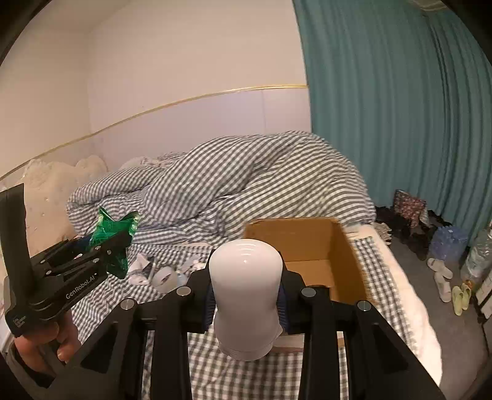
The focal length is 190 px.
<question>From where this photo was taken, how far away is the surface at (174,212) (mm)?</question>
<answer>619 millimetres</answer>
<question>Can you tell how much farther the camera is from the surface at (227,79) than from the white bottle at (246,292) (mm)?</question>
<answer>1050 millimetres</answer>
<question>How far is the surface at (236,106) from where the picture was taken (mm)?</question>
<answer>1219 millimetres</answer>
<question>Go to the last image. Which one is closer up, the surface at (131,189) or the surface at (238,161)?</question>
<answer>the surface at (238,161)</answer>
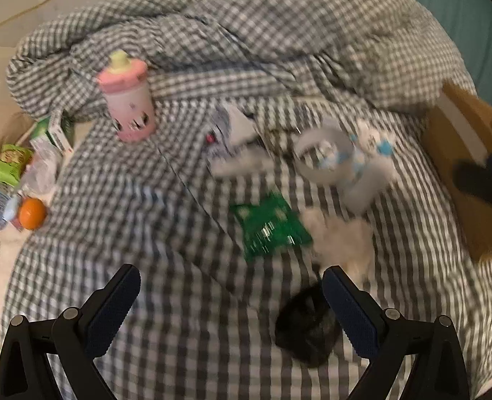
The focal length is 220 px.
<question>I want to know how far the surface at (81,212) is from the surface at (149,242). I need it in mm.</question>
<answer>135 millimetres</answer>
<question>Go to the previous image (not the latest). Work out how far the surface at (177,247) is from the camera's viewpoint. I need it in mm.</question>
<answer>650 millimetres</answer>
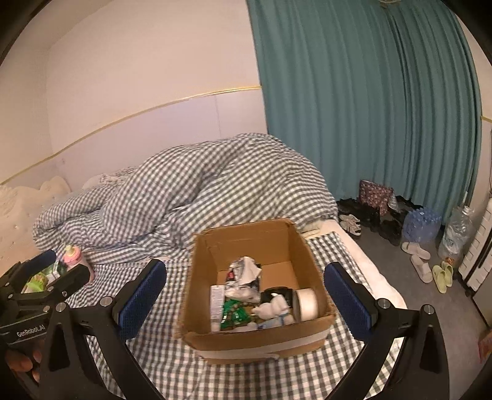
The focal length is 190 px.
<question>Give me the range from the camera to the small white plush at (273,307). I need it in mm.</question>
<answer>322 millimetres</answer>
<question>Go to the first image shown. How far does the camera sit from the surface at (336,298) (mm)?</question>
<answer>374 millimetres</answer>
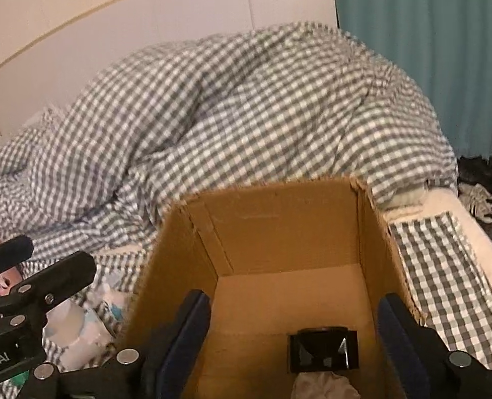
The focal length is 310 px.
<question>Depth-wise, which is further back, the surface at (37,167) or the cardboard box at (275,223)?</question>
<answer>the surface at (37,167)</answer>
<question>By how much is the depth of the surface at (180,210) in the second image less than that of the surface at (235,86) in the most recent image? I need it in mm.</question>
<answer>250 millimetres</answer>
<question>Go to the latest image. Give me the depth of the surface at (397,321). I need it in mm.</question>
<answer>92 millimetres</answer>
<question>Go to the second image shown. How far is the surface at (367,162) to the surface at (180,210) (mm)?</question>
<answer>251 millimetres</answer>
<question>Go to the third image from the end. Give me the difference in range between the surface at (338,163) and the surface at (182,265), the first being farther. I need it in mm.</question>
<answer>65 millimetres</answer>
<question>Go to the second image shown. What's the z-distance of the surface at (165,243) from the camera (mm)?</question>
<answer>220 millimetres</answer>
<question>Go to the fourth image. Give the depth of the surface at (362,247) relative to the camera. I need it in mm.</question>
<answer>364 millimetres</answer>
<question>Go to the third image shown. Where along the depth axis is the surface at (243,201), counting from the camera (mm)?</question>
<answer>538 millimetres</answer>
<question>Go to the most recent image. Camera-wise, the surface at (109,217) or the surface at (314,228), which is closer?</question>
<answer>the surface at (314,228)</answer>
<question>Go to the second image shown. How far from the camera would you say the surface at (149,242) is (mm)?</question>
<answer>220 millimetres</answer>
